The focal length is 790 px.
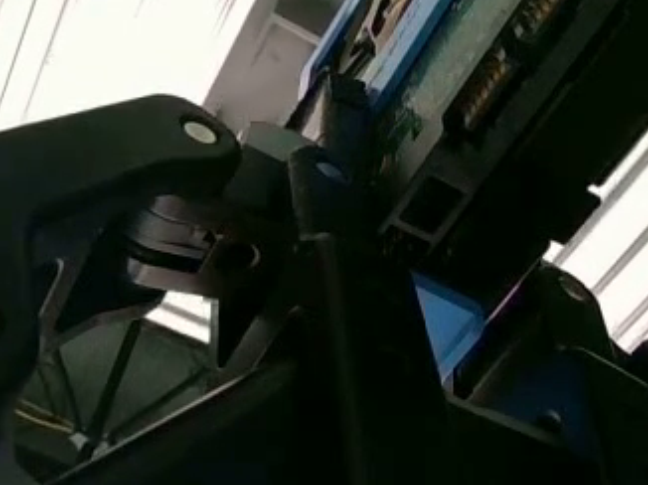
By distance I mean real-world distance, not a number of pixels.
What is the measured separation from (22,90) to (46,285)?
17.59 inches

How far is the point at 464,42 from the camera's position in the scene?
120 mm

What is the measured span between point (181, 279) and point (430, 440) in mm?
48

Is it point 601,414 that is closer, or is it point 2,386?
point 2,386

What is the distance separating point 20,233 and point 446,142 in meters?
0.06

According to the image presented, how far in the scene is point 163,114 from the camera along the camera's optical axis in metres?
0.11

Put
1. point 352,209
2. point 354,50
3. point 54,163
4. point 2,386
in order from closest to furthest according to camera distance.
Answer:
point 2,386
point 54,163
point 352,209
point 354,50

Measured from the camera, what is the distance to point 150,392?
5.706 feet

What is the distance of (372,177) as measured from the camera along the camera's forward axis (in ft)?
0.42

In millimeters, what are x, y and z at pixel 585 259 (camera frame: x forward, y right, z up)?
(547, 183, -12)

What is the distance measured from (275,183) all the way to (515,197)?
0.117ft

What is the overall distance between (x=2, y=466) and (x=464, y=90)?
7.6 centimetres

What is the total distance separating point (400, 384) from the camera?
0.08 m

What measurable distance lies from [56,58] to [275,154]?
0.41m

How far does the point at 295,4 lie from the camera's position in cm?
42.8

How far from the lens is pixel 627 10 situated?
0.10 meters

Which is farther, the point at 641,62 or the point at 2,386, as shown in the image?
the point at 641,62

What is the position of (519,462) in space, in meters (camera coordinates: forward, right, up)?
(0.087, 0.021, -0.024)

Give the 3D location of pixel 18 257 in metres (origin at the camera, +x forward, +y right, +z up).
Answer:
(0.079, -0.030, -0.001)

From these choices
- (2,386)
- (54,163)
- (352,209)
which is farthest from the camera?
(352,209)

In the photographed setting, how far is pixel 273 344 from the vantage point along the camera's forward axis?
0.319 ft

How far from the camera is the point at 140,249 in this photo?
0.353ft

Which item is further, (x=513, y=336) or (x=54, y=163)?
(x=513, y=336)
